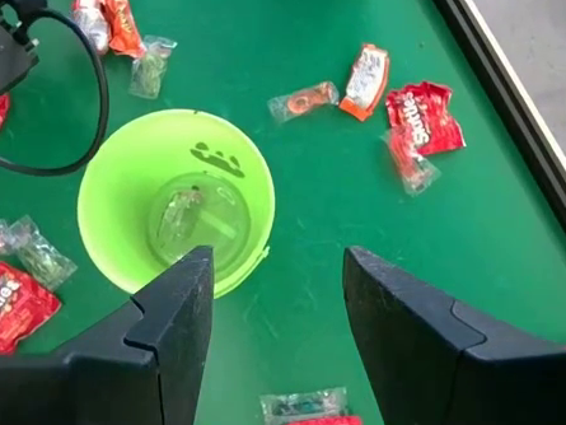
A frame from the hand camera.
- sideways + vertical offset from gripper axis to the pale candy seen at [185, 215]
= left 73 millimetres; down 99 millimetres
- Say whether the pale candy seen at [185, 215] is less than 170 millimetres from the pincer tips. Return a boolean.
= false
